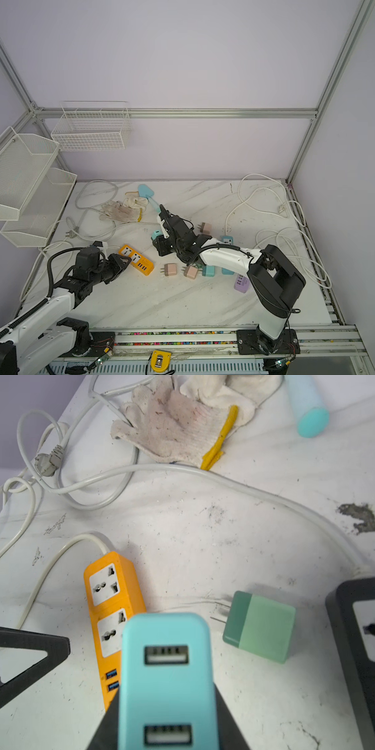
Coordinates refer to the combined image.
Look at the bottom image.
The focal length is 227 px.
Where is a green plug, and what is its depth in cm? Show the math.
Location: (260, 626)
Edges: (251, 653), (269, 599)
Span in pixels = sqrt((269 - 251)^2 + (653 - 599)^2) = 57 px
True span: about 4.0 cm
Distance = focal length * true span / span in pixels = 227 * 4.0 / 57 = 15.9 cm
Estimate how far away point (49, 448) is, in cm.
44.5
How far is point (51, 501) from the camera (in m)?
0.382
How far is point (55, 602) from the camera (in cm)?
30.4
